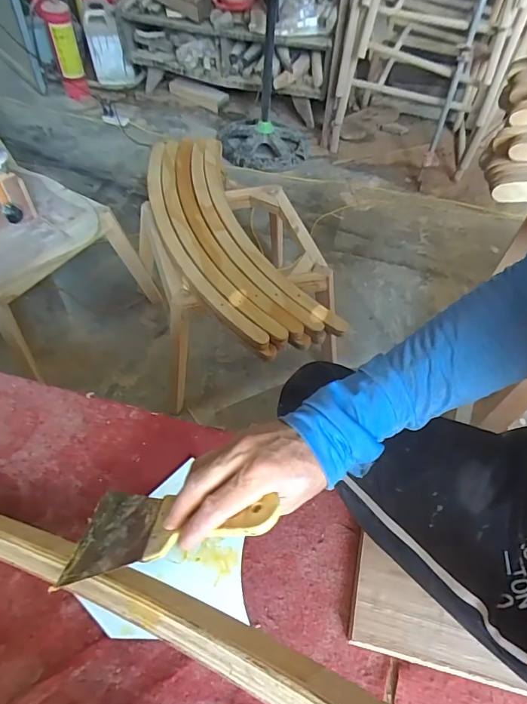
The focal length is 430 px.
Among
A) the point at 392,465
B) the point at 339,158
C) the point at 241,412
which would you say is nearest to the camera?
the point at 392,465

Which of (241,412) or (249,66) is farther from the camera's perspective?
(249,66)

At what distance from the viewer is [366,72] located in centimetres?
246.2

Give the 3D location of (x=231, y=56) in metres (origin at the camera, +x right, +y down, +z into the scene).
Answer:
(-0.161, -1.545, 2.502)

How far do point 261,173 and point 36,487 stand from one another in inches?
84.15

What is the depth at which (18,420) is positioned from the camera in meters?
0.547

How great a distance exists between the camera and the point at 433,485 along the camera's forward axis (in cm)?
38.3

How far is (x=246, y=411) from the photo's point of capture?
1.394m

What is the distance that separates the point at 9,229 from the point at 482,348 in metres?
1.247

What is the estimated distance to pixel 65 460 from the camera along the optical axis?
517mm

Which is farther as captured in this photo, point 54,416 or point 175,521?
point 54,416

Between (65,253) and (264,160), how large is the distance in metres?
1.451

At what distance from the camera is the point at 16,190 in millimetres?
1193

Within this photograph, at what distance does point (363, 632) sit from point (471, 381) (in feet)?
0.871

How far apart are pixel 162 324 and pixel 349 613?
1.368 metres

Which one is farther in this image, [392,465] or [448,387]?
[392,465]

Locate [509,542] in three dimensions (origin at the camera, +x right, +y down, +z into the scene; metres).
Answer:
(0.207, 0.161, 0.334)

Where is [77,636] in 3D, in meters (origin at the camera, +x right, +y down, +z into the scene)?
(-0.185, 0.283, 0.398)

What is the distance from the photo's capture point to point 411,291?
1817 millimetres

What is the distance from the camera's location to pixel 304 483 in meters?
0.326

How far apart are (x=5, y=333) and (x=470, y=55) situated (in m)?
2.323

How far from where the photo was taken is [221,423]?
4.491ft

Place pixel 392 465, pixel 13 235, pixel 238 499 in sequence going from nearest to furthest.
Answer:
pixel 238 499 → pixel 392 465 → pixel 13 235
